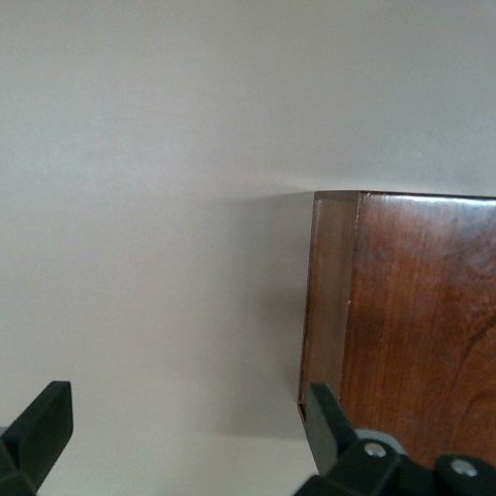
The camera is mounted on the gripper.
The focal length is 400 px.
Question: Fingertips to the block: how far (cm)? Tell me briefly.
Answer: Distance is 33.2 cm.

